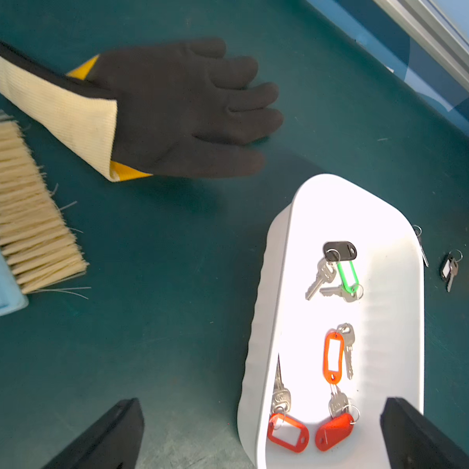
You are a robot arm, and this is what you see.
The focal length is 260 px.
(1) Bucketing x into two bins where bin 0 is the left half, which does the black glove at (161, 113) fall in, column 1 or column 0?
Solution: Column 0
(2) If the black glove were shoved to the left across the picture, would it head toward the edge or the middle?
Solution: The edge
